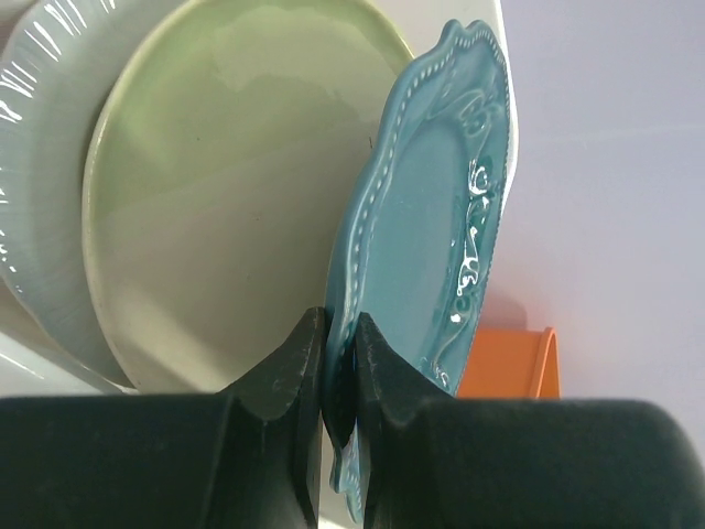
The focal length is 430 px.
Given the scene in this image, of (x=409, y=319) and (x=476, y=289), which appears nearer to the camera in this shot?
(x=409, y=319)

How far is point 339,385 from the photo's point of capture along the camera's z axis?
0.124m

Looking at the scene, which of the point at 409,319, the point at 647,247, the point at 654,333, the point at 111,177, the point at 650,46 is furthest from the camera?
the point at 654,333

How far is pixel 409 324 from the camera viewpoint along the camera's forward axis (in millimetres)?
204

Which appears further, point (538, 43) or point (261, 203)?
point (538, 43)

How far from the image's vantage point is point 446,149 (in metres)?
0.188

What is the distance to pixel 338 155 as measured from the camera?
0.662 feet

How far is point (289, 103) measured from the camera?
17.2cm

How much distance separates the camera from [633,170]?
447 mm

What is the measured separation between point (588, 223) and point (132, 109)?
1.745 ft

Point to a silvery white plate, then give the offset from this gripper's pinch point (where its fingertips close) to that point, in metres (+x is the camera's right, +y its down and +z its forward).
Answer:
[44,165], offset (-0.096, -0.051, -0.011)

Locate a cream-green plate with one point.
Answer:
[220,198]

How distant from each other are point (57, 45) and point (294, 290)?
123 millimetres

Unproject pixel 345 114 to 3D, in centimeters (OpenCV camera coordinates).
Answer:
(0.1, -7.1, 19.7)

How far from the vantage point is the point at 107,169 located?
131 millimetres

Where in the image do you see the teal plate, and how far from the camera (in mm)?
(441,243), 212 mm

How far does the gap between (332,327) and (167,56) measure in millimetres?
100

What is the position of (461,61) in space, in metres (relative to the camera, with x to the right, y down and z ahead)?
(0.043, -0.075, 0.156)

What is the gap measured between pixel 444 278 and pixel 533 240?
41.5cm

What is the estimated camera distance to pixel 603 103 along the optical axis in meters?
0.409
